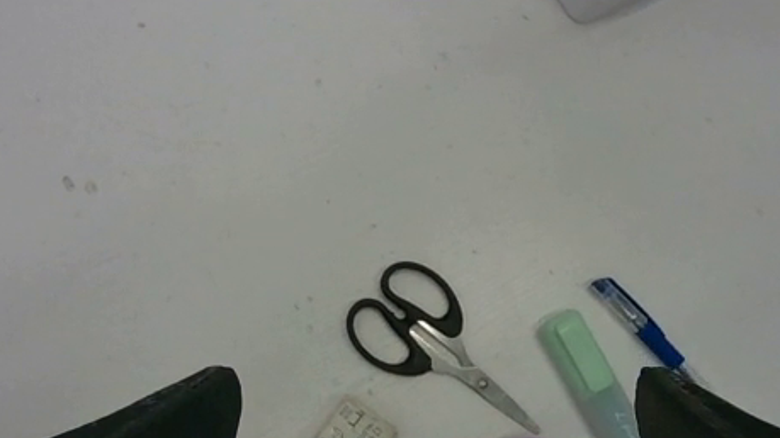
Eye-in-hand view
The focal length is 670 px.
Left or right of the claw is the pen at pixel x=636, y=318? Answer in JSON.
Answer: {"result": "right"}
Is the scissors beyond where the jaws end up after a 30 cm advance along their pointing direction? Answer in JSON.
Answer: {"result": false}
How far ahead along the tool axis is the pen at pixel x=636, y=318 from the TCP? Measure in cm. Answer in JSON.
Answer: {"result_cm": 14.6}
How far do I shift left or right to line up with the scissors? Measure in cm. Answer in JSON. Positive means left.
Answer: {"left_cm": 0.9}
